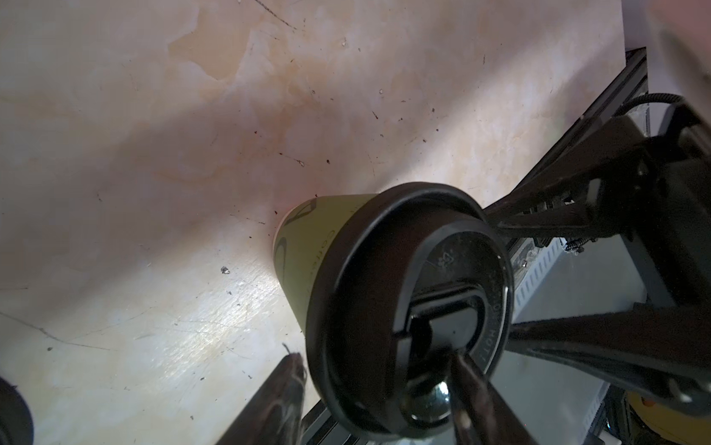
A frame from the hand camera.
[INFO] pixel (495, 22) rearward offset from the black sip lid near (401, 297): 18.1 centimeters
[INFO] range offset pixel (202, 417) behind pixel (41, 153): 4.9 centimeters
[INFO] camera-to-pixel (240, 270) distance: 17.7 centimeters
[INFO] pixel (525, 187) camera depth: 13.8 centimeters
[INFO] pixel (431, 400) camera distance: 9.2 centimeters
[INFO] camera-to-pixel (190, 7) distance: 14.6 centimeters
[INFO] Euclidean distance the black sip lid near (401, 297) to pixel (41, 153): 16.3 centimeters
